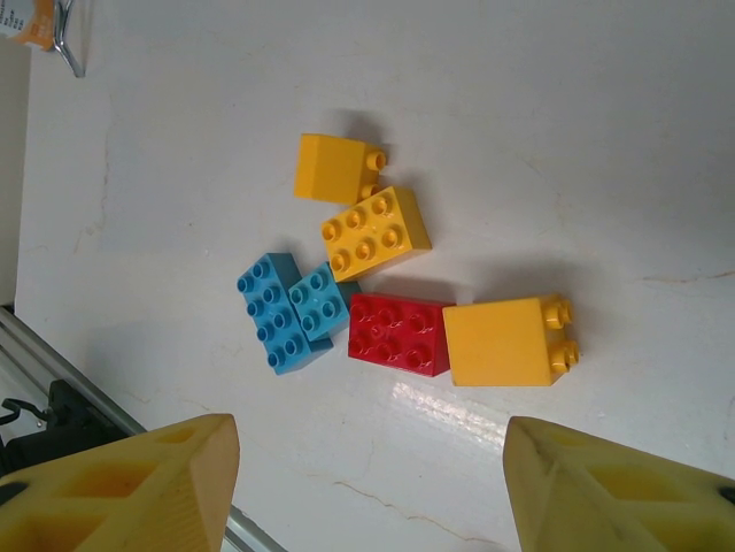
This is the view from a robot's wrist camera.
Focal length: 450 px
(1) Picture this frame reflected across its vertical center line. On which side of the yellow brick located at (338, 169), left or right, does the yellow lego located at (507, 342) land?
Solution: left
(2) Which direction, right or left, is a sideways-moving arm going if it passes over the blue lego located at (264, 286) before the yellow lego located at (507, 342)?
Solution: right
